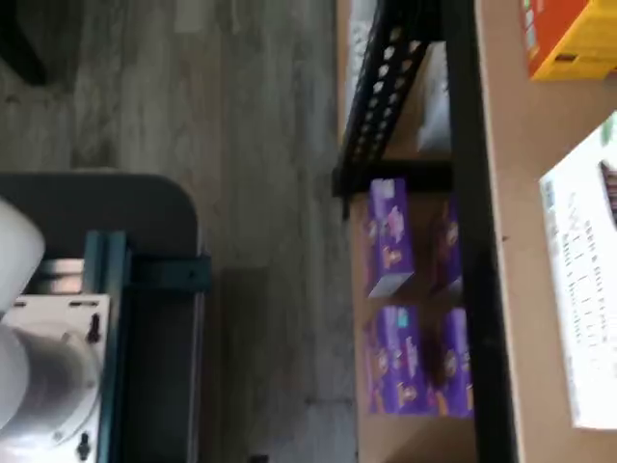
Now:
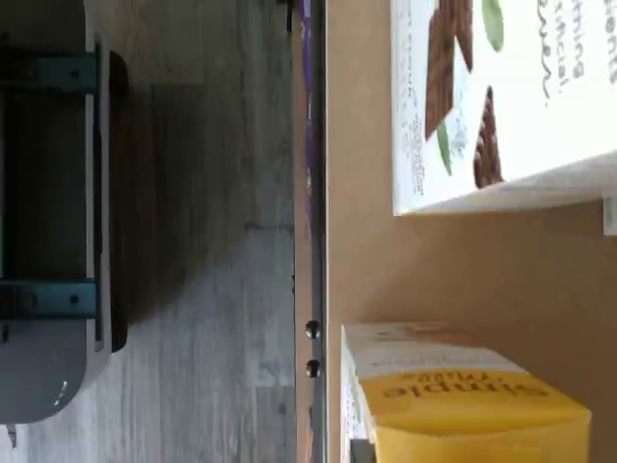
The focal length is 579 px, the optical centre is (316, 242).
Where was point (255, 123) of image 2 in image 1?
[315, 301]
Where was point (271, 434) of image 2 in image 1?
out of view
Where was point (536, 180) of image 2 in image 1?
out of view
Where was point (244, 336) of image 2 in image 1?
out of view
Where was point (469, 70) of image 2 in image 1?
out of view
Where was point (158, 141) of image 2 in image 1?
[226, 319]
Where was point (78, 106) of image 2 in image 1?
[188, 301]
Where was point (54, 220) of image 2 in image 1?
[161, 406]
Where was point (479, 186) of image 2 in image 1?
out of view
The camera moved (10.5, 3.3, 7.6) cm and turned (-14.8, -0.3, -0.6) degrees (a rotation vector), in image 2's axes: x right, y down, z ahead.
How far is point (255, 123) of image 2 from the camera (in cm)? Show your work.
Same point in image 1: (315, 301)
Lens distortion: small
Without the rotation = (315, 301) rotated by (14.8, 0.3, 0.6) degrees = (318, 150)
Parallax in x = 318 − 255 = 63 px
Pixels from centre = 318 − 316 = 2 px
Depth = (focal length × move right − pixels from centre × move ahead) ÷ parallax = (579 × 10.5 − 2 × 7.6) ÷ 63 = (6079.5 − 15.2) ÷ 63 = 6064.3 ÷ 63 = 96.3 cm
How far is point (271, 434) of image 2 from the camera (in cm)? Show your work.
Same point in image 1: out of view, so can't triangulate
Depth ≈ 96.6 cm
